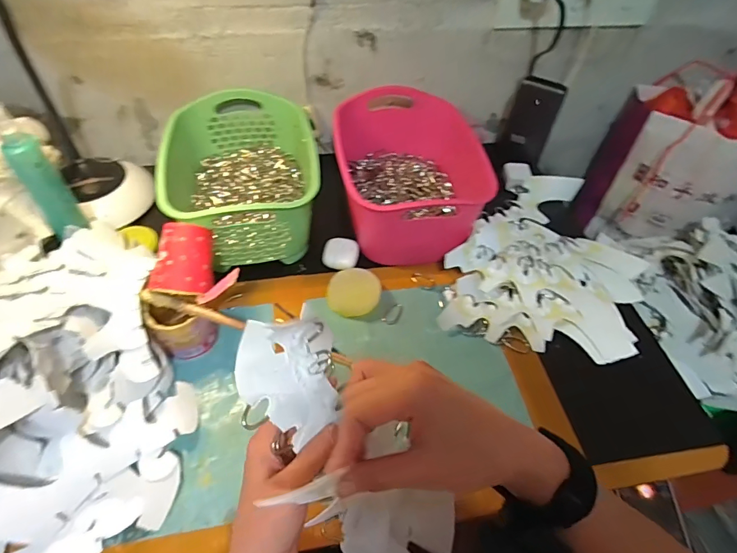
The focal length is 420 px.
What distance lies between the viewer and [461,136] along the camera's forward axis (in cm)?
59.3

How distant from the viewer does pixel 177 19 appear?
54.1cm

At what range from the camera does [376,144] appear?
2.281 feet

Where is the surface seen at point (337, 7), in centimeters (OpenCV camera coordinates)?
(-4.1, -36.4, 57.0)

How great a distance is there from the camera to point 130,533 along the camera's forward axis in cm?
38.8

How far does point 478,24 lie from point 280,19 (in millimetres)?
285

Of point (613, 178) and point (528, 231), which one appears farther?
point (613, 178)

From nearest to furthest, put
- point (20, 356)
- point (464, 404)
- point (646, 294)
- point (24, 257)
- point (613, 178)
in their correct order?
1. point (464, 404)
2. point (20, 356)
3. point (24, 257)
4. point (646, 294)
5. point (613, 178)

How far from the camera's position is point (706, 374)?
601 mm

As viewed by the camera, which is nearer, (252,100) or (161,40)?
(161,40)

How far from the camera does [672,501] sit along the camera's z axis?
0.56 meters

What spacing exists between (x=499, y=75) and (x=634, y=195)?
0.34 m

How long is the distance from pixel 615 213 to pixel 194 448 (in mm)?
840

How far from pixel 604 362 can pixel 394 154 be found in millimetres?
441

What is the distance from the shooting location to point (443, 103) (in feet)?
2.15

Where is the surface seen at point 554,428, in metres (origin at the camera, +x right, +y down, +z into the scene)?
(0.202, 0.165, 0.458)

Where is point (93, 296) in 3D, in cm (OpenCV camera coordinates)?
(-28.4, 2.1, 43.5)

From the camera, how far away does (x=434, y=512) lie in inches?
14.28

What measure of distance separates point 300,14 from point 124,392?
51.4cm

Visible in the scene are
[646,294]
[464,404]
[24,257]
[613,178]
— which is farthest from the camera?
[613,178]

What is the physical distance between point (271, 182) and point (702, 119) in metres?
0.70

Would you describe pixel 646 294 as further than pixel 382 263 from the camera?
Yes

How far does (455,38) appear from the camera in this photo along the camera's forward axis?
62.7 cm
